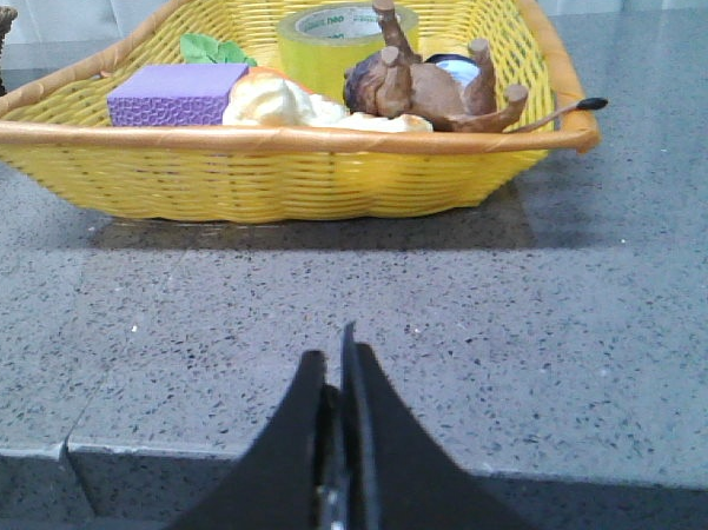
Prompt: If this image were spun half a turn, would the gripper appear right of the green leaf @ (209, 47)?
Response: No

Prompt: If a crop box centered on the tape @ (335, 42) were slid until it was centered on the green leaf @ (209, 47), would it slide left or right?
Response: Left

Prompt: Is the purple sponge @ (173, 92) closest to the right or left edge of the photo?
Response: Left

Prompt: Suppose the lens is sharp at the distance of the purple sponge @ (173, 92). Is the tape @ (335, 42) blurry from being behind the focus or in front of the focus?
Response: Behind the focus

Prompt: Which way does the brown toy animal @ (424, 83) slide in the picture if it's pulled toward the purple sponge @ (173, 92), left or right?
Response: Left

